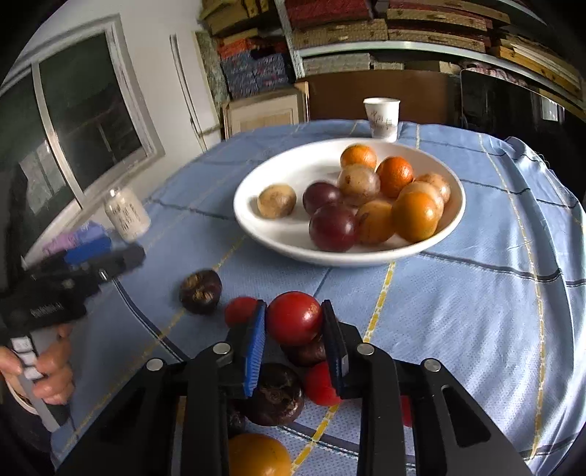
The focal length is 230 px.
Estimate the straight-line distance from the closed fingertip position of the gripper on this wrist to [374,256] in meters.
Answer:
0.062

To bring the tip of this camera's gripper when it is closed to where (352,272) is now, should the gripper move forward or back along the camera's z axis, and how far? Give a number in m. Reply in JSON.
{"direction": "forward", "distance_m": 0.053}

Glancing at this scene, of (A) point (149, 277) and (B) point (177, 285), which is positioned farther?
(A) point (149, 277)

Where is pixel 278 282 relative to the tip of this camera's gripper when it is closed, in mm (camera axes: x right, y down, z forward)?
(-15, -9, 65)

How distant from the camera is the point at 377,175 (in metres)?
0.225

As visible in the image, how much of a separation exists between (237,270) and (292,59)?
1.404 metres

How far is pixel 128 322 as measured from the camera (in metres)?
0.192

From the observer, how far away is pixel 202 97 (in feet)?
4.031

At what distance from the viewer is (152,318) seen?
0.628 feet

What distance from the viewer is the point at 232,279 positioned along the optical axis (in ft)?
0.680

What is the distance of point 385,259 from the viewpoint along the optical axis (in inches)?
5.59

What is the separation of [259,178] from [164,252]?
0.165m

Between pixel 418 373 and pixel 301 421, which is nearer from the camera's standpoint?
pixel 418 373

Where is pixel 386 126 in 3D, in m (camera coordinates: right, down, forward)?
(0.177, -0.239, 0.364)

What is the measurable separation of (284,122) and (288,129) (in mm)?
792

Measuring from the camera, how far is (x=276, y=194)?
230 mm

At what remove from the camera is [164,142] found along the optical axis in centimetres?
113.9

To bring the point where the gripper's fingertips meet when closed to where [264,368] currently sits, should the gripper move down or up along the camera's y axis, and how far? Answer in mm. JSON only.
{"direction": "down", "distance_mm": 34}

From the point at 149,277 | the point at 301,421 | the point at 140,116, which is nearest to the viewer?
the point at 301,421

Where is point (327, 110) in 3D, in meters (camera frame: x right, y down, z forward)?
(0.189, -0.810, 1.122)

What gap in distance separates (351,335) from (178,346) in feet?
0.503

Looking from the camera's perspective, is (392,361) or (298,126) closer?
(392,361)

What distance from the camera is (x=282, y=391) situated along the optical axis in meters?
0.110

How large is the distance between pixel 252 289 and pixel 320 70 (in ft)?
4.515

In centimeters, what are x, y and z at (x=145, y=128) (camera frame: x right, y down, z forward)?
(-94.0, -76.3, 103.6)

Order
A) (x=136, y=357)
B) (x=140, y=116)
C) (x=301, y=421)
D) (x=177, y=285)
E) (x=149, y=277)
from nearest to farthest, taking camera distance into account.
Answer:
(x=301, y=421)
(x=136, y=357)
(x=177, y=285)
(x=149, y=277)
(x=140, y=116)

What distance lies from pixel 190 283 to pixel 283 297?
11.2 centimetres
